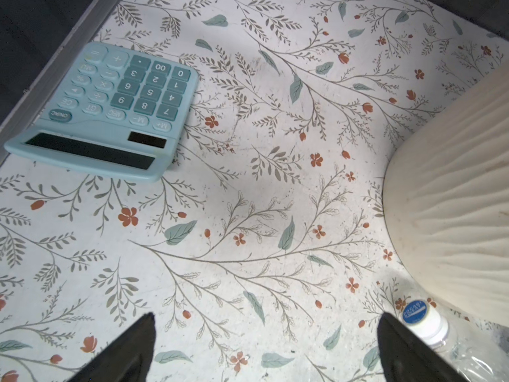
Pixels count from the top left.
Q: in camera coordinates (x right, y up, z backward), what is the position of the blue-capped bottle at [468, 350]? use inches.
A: 8.7, -6.1, -9.7
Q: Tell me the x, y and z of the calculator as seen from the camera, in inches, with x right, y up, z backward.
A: -5.8, 2.5, -8.3
